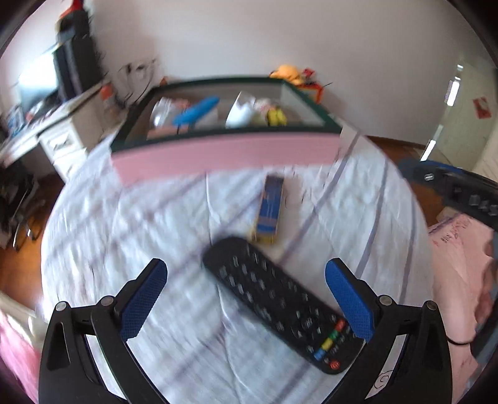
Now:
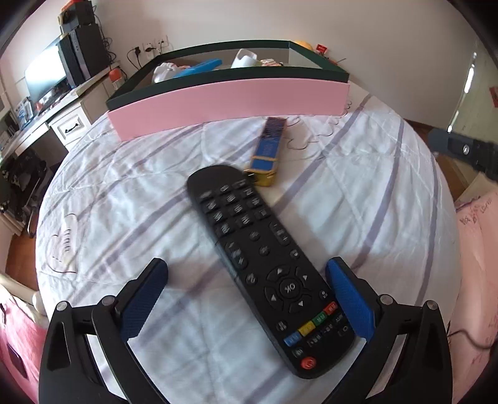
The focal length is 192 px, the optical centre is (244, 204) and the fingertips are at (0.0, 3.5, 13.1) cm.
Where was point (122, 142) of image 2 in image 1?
[124, 185]
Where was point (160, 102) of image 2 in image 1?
[164, 153]
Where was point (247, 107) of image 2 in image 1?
[247, 161]
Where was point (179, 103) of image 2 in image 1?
[183, 156]
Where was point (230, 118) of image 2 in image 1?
[230, 168]
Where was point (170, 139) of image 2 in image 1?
[176, 190]
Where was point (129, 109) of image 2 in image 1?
[134, 159]
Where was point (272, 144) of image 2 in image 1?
[273, 206]
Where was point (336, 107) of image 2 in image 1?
[327, 157]
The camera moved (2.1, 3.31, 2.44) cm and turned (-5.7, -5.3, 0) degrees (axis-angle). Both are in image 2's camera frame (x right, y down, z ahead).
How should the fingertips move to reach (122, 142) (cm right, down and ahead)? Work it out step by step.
In image 1: (124, 185)
Lens distortion: too large to triangulate
Depth by eye: about 19.4 cm
Right of the camera: about -15.2 cm
Down from the camera: about -7.7 cm
From the fingertips = (right, down, depth) - fingertips = (-15.2, -7.7, 19.4) - (0.0, 3.5, 13.1) = (-15.2, -11.2, 6.3) cm
Between the fingers? no
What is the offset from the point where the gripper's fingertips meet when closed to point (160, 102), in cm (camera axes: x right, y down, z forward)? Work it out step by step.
In image 1: (164, 153)
Lens distortion: too large to triangulate
Depth by eye: about 16.9 cm
Right of the camera: about -9.0 cm
Down from the camera: about -10.9 cm
From the fingertips = (right, down, depth) - fingertips = (-9.0, -10.9, 16.9) - (0.0, 3.5, 13.1) = (-9.0, -14.4, 3.8) cm
Between the fingers? no
